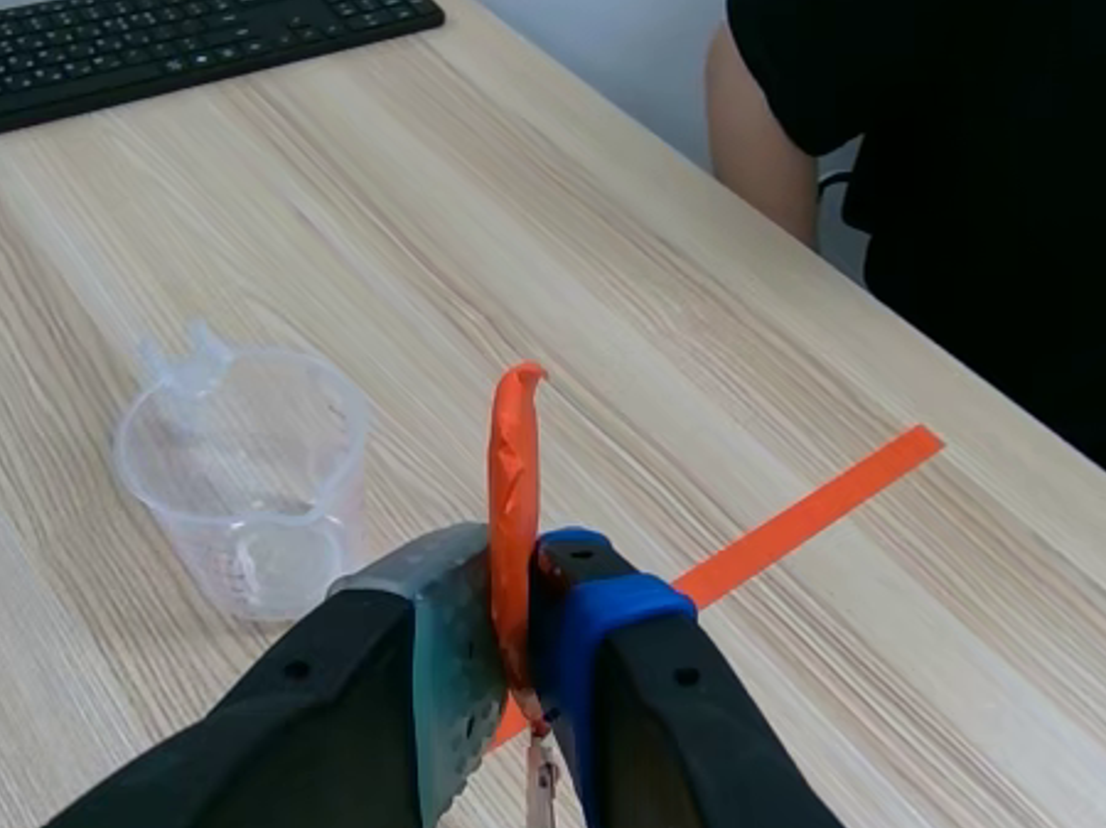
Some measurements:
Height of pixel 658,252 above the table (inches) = 0.0
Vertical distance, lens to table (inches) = 14.6
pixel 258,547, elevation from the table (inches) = 2.8
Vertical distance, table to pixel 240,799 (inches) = 11.8
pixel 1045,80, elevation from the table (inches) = 4.1
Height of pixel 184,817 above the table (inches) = 11.9
